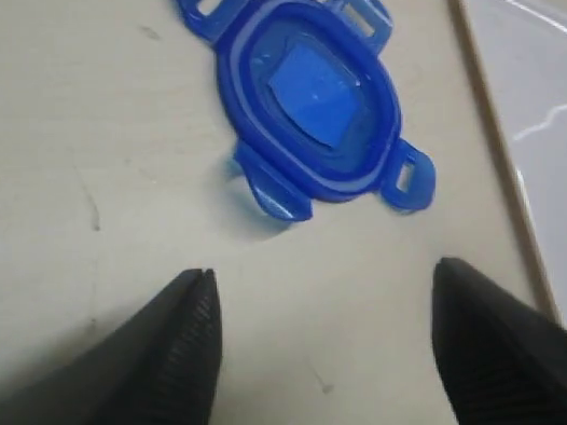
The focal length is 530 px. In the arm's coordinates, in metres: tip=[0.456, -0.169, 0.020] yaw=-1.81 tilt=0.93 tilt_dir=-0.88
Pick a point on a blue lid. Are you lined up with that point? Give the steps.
Blue lid: at (313, 112)
Spot straight below the gripper: (224, 336)
Error right in the picture ≈ 0.036 m
Error up in the picture ≈ 0.086 m
Picture right, in the arm's axes = (cos(yaw), sin(yaw)) = (cos(-1.81), sin(-1.81)) = (-0.237, -0.972)
Picture up, in the arm's axes = (-sin(yaw), cos(yaw)) = (0.972, -0.237)
Move = error right × picture right + error up × picture up = 0.036 × (-0.237, -0.972) + 0.086 × (0.972, -0.237) = (0.075, -0.055) m
Goal = tip + move = (0.456, -0.169) + (0.075, -0.055) = (0.531, -0.224) m
Length of the move = √(0.075² + (-0.055)²) = 0.093 m
Lined up (within 0.02 m)? 0.093 ≥ 0.02, so no
